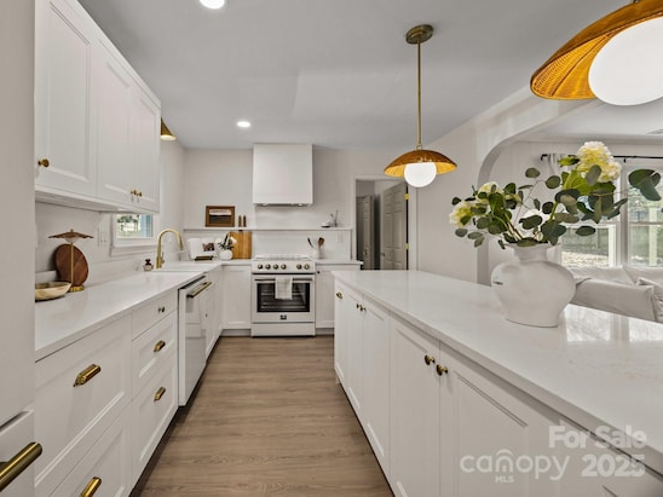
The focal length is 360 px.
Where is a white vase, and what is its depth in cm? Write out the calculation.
Location: (532, 287)
Opposite edges: (509, 247), (558, 323)
Span in the image = sqrt((558 - 509)**2 + (323 - 247)**2) = 90 px
True span ~ 25.6 cm
Depth = focal length * true span / span in the image = 360 * 25.6 / 90 = 102.4 cm
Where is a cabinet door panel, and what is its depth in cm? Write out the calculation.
Location: (376, 381)
Opposite edges: (372, 304), (385, 473)
Span in the image = sqrt((385 - 372)**2 + (473 - 304)**2) = 169 px
True span ~ 70.2 cm
Depth = focal length * true span / span in the image = 360 * 70.2 / 169 = 149.5 cm
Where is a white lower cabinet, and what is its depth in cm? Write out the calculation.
Location: (367, 365)
Opposite edges: (352, 290), (384, 472)
Span in the image = sqrt((384 - 352)**2 + (472 - 290)**2) = 185 px
True span ~ 82.7 cm
Depth = focal length * true span / span in the image = 360 * 82.7 / 185 = 160.9 cm
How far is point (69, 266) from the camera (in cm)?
162.4
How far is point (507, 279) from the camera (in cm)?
105.2
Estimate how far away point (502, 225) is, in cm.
109.1
